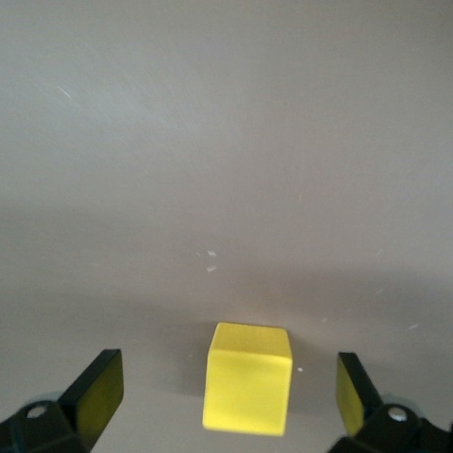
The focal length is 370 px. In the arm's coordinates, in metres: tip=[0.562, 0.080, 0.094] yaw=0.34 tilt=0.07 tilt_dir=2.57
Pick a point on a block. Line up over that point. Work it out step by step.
Block: pixel (249, 362)
Where the gripper would land: (245, 306)
Gap right in the picture ≈ 0.005 m
Gap up in the picture ≈ -0.020 m
Picture right, in the arm's axes = (cos(yaw), sin(yaw)) = (cos(0.34), sin(0.34)) = (0.943, 0.333)
Picture up, in the arm's axes = (-sin(yaw), cos(yaw)) = (-0.333, 0.943)
Move = gap right · picture right + gap up · picture up = 0.005 · (0.943, 0.333) + (-0.020) · (-0.333, 0.943) = (0.011, -0.017) m
New position = tip + move = (0.562, 0.080) + (0.011, -0.017) = (0.573, 0.063) m
Distance to move = √(0.011² + (-0.017)²) = 0.02025 m
Lined up to begin with (within 0.02 m)? 0.02025 ≥ 0.02, so no
